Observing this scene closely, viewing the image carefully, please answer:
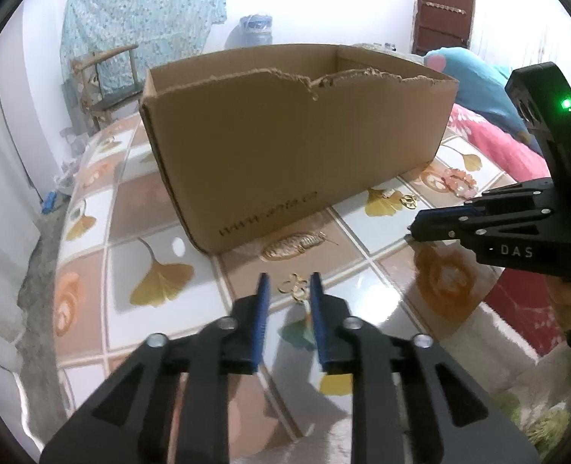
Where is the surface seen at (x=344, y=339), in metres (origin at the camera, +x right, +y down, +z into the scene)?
(0.022, 0.041, 0.080)

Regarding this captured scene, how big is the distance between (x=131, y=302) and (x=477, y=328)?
256 millimetres

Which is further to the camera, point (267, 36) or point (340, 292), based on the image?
point (267, 36)

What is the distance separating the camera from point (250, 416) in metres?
0.096

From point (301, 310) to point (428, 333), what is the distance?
0.088 metres

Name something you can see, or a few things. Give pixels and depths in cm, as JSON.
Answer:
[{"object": "thin gold clover earring", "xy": [294, 287], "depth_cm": 15.1}]

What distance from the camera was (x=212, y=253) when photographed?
16.2 cm

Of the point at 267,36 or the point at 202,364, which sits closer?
the point at 202,364

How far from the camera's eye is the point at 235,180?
0.127 metres

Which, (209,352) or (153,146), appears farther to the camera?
(153,146)

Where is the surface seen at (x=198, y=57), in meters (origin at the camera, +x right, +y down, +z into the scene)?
(-0.116, -0.225, 0.226)

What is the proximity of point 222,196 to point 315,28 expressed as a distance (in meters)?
2.455

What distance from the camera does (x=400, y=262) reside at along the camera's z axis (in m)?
0.161

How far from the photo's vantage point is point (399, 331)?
127 millimetres

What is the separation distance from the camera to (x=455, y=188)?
22.1cm

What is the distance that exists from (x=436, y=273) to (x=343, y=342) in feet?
0.395

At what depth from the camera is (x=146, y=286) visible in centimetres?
14.7

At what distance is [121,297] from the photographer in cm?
13.9
